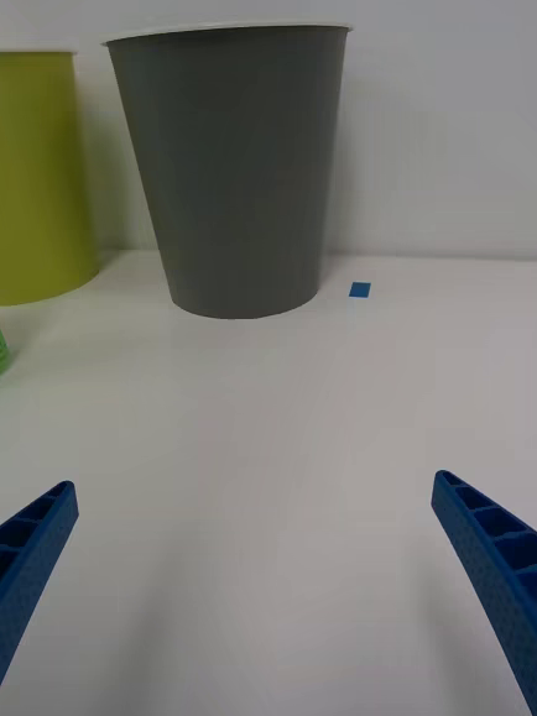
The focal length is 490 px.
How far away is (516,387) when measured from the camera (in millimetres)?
346

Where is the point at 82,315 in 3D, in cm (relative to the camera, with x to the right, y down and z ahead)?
(-18.5, -4.2, 47.5)

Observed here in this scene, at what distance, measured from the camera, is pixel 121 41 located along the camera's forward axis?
1.130 feet

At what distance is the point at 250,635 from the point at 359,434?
14.1 cm

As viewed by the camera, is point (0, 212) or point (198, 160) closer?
point (198, 160)

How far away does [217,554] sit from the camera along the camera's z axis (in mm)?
237

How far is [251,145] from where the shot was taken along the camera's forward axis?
0.368m

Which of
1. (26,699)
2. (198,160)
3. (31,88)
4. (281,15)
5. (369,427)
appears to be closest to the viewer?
(26,699)

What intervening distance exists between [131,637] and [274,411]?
0.544 ft

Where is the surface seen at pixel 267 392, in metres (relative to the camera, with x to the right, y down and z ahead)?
(-0.001, 0.025, 0.353)

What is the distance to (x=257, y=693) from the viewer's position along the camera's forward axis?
0.184m

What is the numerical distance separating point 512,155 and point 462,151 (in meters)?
0.051

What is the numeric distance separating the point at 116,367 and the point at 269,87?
243 millimetres

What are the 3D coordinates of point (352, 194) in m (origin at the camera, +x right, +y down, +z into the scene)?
(0.096, -0.189, 0.558)

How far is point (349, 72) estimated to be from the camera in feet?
1.602

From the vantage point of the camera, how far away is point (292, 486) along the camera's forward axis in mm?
274

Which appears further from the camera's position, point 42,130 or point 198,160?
point 42,130

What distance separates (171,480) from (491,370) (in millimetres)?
247

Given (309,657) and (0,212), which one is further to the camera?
(0,212)

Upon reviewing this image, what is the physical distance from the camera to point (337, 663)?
193 mm

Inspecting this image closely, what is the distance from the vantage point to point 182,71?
1.099ft

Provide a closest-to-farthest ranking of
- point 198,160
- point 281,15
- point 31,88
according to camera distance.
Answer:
1. point 198,160
2. point 31,88
3. point 281,15

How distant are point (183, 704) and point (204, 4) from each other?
56.8 cm
